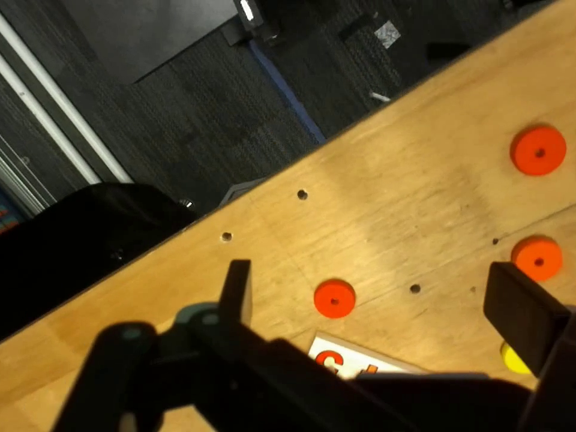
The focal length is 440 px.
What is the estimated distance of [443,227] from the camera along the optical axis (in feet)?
1.210

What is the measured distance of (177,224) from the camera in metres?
1.265

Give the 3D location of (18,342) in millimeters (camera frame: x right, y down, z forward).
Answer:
(-290, 136, 474)

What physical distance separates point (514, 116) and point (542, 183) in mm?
60

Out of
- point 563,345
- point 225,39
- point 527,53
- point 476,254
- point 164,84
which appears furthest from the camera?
point 164,84

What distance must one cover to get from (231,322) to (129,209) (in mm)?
1201

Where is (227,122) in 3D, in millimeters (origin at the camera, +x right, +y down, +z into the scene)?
(-171, -265, 1245)

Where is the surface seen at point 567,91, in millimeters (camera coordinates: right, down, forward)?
(202, -90, 320)

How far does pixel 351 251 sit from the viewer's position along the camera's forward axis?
388mm

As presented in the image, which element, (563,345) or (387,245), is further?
(387,245)

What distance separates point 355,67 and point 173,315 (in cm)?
91.7

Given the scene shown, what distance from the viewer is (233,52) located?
1.177 meters

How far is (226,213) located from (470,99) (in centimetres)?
21.8

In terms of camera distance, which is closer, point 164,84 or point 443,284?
point 443,284

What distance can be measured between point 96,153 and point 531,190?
4.033 ft

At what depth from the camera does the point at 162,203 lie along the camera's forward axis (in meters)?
1.309

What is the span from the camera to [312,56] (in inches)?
45.65

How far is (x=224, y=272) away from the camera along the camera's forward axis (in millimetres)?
412

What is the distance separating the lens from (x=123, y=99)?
125.1 centimetres

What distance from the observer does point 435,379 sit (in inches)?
3.74

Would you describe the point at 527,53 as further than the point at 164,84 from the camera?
No

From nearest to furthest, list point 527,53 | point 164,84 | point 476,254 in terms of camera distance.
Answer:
point 527,53 < point 476,254 < point 164,84
